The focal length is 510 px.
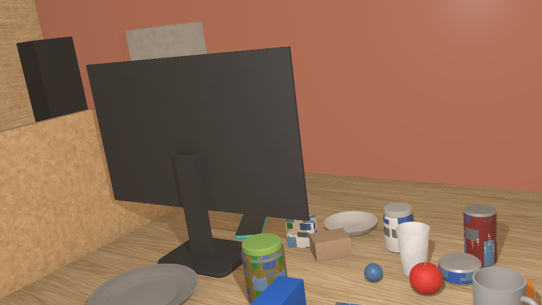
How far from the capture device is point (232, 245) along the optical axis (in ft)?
4.322

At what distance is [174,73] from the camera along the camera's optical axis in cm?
117.5

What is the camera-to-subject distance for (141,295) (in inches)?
44.78

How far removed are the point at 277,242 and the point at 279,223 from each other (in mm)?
432

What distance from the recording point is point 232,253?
1273 mm

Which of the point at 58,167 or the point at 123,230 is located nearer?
the point at 58,167

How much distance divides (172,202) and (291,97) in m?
0.465

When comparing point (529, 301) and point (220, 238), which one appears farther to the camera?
point (220, 238)

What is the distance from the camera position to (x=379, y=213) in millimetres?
1427

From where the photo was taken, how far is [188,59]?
1142mm

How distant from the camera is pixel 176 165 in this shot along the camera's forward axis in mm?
1218

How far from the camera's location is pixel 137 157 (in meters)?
1.319

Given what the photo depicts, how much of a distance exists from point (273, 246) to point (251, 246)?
4.6cm

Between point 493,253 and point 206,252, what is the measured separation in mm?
658

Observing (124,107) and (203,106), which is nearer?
(203,106)

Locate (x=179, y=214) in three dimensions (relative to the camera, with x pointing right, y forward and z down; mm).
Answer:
(-291, 1616, 199)

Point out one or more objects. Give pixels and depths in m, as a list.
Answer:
- jar (262, 262): 0.996 m
- can (459, 268): 1.019 m
- box (300, 231): 1.264 m
- ball (373, 272): 1.056 m

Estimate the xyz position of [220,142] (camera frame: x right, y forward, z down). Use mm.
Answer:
(-115, 1163, -22)
